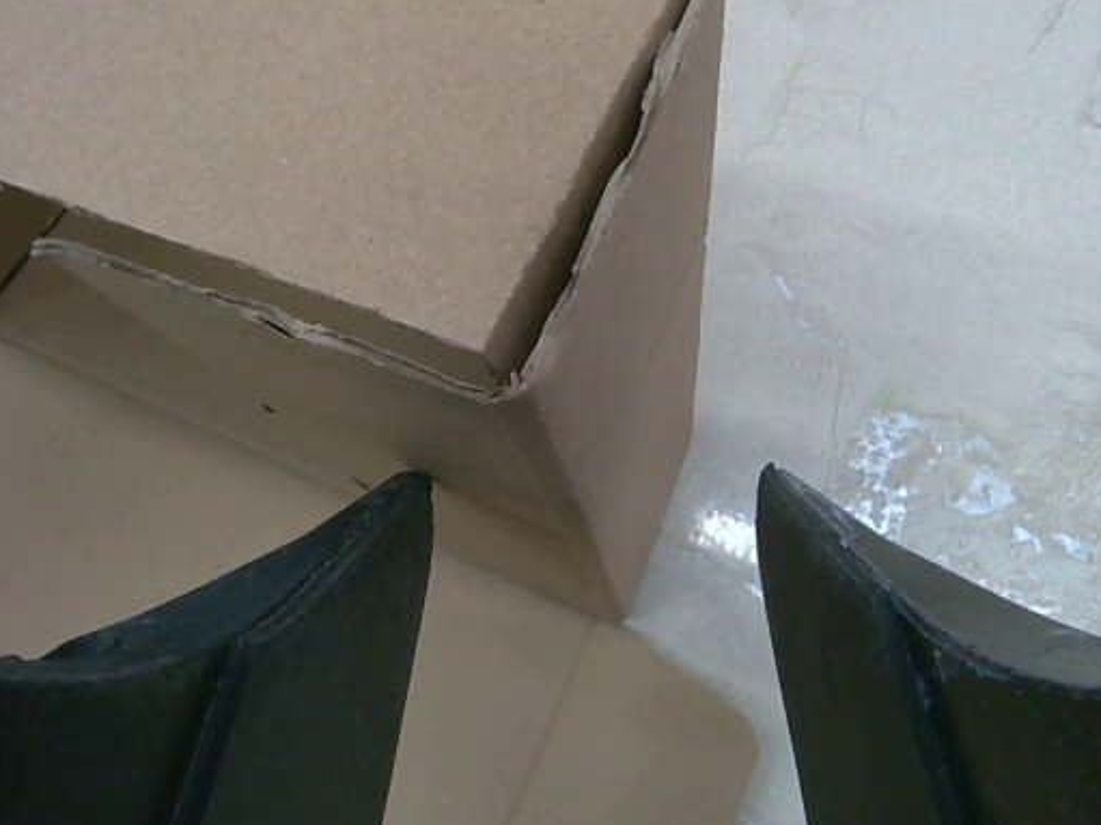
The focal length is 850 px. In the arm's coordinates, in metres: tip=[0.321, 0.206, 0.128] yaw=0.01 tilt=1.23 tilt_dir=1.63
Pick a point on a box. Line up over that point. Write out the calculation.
Box: at (317, 147)
Where the gripper would land: (588, 487)
Gap right in the picture ≈ -0.020 m
Gap up in the picture ≈ 0.022 m
Picture right, in the arm's axes = (cos(yaw), sin(yaw)) = (cos(0.01), sin(0.01)) = (1.000, 0.010)
Picture up, in the arm's axes = (-sin(yaw), cos(yaw)) = (-0.010, 1.000)
Move = gap right × picture right + gap up × picture up = -0.020 × (1.000, 0.010) + 0.022 × (-0.010, 1.000) = (-0.020, 0.022) m
Target = tip + move = (0.321, 0.206) + (-0.020, 0.022) = (0.301, 0.228) m
Distance to move = √((-0.020)² + 0.022²) = 0.030 m
Lined up already (within 0.02 m)? 0.030 ≥ 0.02, so no
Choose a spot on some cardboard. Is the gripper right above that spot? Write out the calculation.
Cardboard: at (59, 507)
Where the gripper would land: (588, 487)
Gap right in the picture ≈ -0.197 m
Gap up in the picture ≈ 0.024 m, after correcting for the viewing angle (in raw pixels, the point is below the landing spot)
Picture right, in the arm's axes = (cos(yaw), sin(yaw)) = (cos(0.01), sin(0.01)) = (1.000, 0.010)
Picture up, in the arm's axes = (-sin(yaw), cos(yaw)) = (-0.010, 1.000)
Move = gap right × picture right + gap up × picture up = -0.197 × (1.000, 0.010) + 0.024 × (-0.010, 1.000) = (-0.197, 0.022) m
Target = tip + move = (0.321, 0.206) + (-0.197, 0.022) = (0.124, 0.228) m
Distance to move = √((-0.197)² + 0.022²) = 0.198 m
Lined up (within 0.02 m)? 0.198 ≥ 0.02, so no
